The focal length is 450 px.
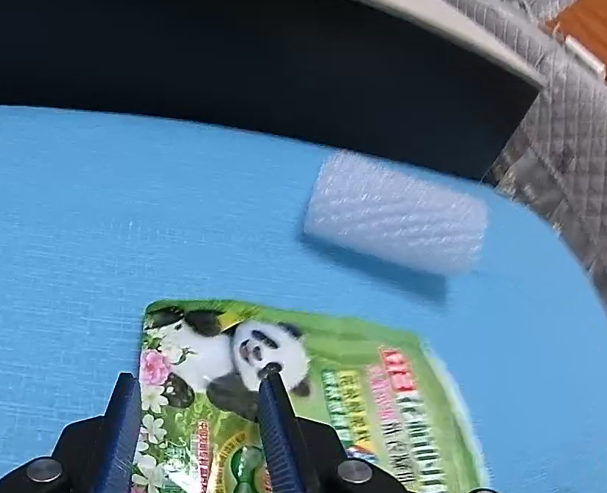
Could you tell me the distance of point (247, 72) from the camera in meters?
0.24

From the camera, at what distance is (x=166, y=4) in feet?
0.65

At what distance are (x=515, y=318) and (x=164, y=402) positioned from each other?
0.20 m

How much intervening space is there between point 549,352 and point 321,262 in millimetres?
154

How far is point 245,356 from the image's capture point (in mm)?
142

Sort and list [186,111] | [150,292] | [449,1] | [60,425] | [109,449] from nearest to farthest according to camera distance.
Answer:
[109,449] → [60,425] → [150,292] → [186,111] → [449,1]

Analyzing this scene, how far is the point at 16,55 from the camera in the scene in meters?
0.19

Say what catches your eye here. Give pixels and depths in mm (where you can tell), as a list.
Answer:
- bubble-wrap roll (396, 224): 203 mm
- green snack bag (348, 426)

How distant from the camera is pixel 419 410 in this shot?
0.483 feet

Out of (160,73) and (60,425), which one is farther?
(160,73)

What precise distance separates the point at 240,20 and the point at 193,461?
204 mm

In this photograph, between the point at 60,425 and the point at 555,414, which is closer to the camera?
the point at 60,425

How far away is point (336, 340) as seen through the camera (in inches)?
6.22

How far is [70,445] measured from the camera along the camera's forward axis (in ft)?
0.25

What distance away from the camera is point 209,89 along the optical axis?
238 millimetres

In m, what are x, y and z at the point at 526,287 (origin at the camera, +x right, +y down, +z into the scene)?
(0.148, 0.024, 0.270)

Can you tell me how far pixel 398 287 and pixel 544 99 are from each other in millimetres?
859

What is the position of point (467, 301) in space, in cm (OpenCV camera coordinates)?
(9.0, 2.8, 23.3)
